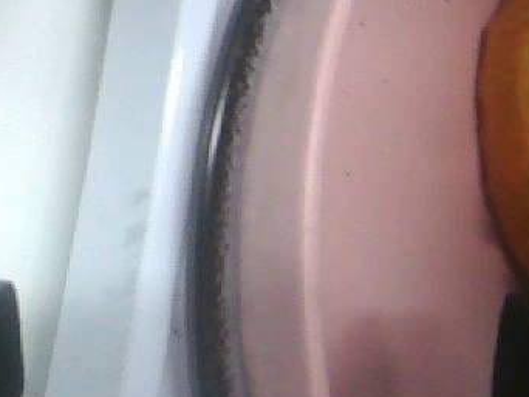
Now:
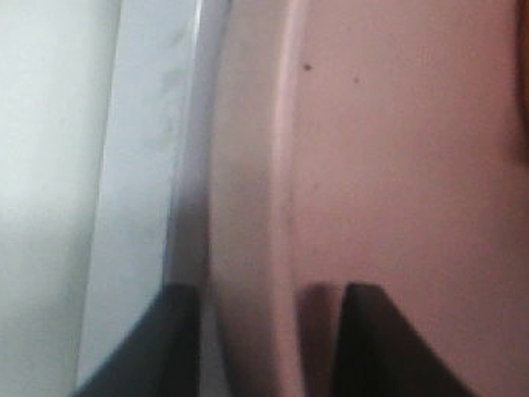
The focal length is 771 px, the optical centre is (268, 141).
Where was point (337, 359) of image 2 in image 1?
on the gripper
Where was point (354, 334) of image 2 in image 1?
on the gripper
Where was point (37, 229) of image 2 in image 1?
out of view
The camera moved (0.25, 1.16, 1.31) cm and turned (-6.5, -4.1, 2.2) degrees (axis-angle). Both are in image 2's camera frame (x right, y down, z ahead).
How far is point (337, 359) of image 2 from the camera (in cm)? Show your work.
In image 1: it moves with the camera, so can't triangulate
Depth by eye ~ 11.1 cm
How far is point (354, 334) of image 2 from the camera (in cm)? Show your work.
In image 1: it moves with the camera, so can't triangulate
Depth by eye ~ 10.2 cm
